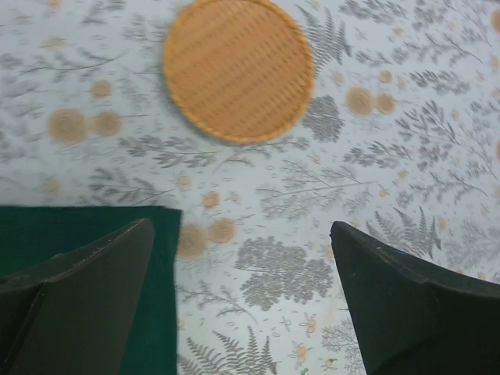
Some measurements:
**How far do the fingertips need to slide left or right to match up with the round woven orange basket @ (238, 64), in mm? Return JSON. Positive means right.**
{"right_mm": -6}

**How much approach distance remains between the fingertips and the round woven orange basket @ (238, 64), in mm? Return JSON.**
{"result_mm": 263}

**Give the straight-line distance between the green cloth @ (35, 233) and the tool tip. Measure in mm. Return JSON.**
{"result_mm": 272}

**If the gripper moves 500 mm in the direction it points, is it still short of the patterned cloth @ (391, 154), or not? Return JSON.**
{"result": false}

